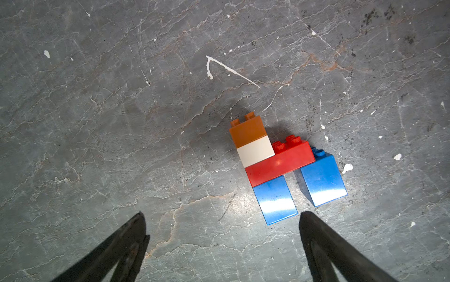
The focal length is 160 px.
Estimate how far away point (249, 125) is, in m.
0.147
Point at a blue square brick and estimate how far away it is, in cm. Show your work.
Position in the image: (275, 202)
Edges: (267, 181), (282, 219)
Apparent span = √((282 - 267)² + (219 - 181)²) = 41 px
Physical span ≈ 3.7 cm
Depth = focal length × physical span / apparent span = 160 × 3.7 / 41 = 14.4 cm
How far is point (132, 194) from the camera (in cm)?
19.6
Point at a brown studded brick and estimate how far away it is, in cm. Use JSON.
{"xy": [247, 131], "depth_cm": 14.7}
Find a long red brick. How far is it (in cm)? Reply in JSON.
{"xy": [280, 166], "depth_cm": 14.7}
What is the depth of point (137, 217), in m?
0.088
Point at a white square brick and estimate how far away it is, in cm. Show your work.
Position in the image: (256, 151)
Edges: (240, 158), (271, 145)
Apparent span = √((271 - 240)² + (158 - 145)²) = 34 px
Physical span ≈ 3.1 cm
Depth = focal length × physical span / apparent span = 160 × 3.1 / 34 = 14.6 cm
